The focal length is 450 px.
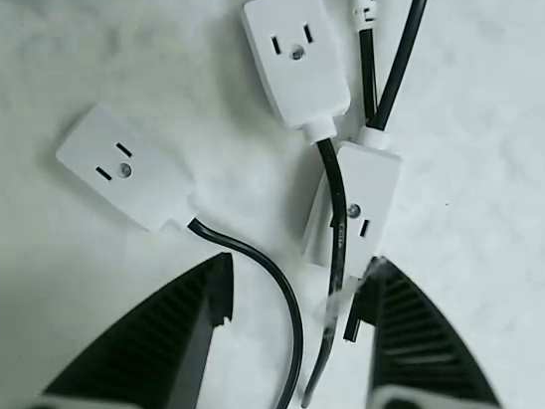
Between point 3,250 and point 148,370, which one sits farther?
point 3,250

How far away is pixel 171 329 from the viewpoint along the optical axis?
0.100 m

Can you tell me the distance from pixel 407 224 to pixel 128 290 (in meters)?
0.124

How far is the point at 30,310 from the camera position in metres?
0.194

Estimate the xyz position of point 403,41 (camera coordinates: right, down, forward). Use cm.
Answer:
(4.9, -6.2, 17.5)

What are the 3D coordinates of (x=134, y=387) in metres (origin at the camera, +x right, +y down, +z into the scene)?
(-0.026, 0.034, 0.084)

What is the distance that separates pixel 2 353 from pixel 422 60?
0.220 metres

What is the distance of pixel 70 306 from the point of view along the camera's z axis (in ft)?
0.638

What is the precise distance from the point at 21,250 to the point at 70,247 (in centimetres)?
2.1

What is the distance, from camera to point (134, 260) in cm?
19.3

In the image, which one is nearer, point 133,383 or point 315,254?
point 133,383

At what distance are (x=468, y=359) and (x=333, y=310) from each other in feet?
0.350

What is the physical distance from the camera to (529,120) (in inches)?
7.62

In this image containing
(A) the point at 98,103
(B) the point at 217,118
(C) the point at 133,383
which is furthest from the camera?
(B) the point at 217,118

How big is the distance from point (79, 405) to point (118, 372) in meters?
0.014

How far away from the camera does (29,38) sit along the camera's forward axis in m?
0.180

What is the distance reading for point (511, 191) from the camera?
7.76 inches

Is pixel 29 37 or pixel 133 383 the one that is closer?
pixel 133 383

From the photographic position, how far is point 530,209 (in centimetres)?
19.8

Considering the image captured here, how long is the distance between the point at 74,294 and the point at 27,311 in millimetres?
22

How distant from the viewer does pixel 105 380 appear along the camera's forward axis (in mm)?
84

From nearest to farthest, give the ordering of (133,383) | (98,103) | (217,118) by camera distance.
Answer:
(133,383)
(98,103)
(217,118)

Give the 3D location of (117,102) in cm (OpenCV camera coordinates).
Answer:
(-6.4, -4.2, 18.4)
